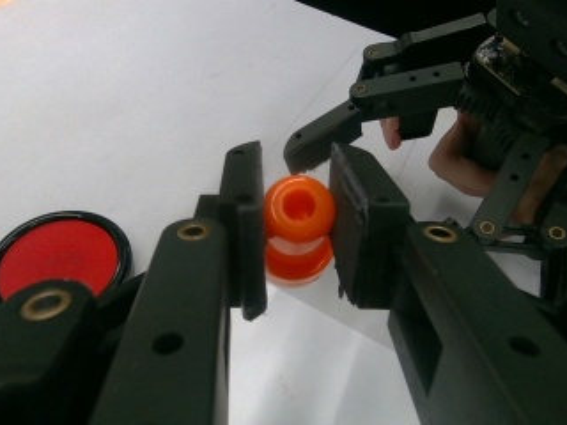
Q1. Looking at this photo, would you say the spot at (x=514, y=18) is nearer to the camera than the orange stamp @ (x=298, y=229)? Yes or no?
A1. No

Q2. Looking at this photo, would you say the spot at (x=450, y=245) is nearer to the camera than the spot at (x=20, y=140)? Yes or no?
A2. Yes

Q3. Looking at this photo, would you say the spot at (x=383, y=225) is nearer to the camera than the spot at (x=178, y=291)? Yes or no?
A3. No

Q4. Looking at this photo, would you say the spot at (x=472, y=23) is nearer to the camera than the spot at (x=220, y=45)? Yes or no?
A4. Yes

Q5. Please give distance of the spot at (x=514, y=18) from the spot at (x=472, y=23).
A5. Roughly 2.7 centimetres

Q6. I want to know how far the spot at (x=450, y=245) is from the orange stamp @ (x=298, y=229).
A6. Roughly 3.8 centimetres

